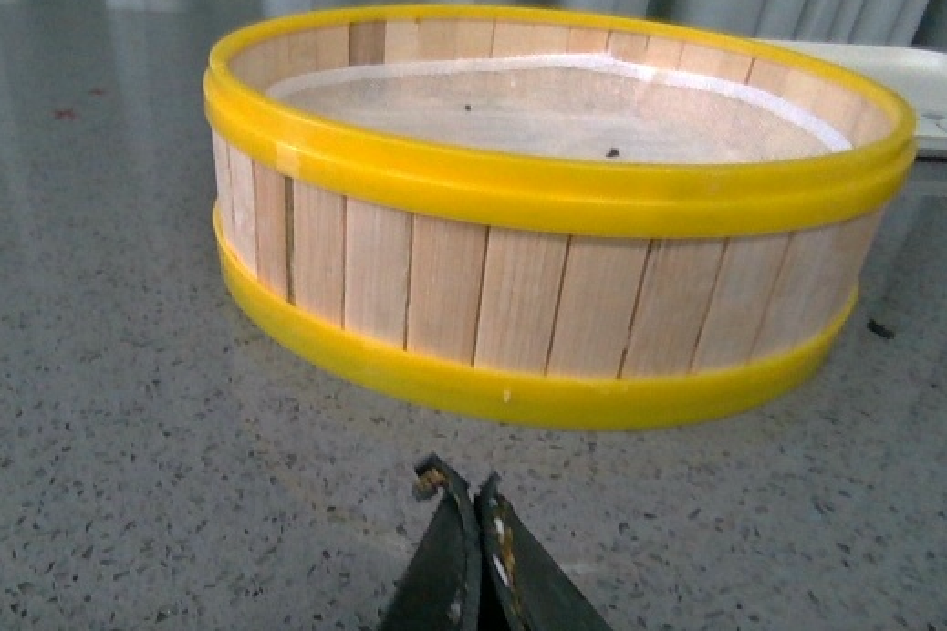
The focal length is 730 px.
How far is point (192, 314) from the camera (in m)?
0.221
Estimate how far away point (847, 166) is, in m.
0.163
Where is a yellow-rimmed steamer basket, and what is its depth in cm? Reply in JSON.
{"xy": [595, 285], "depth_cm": 16.1}
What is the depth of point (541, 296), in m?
0.164
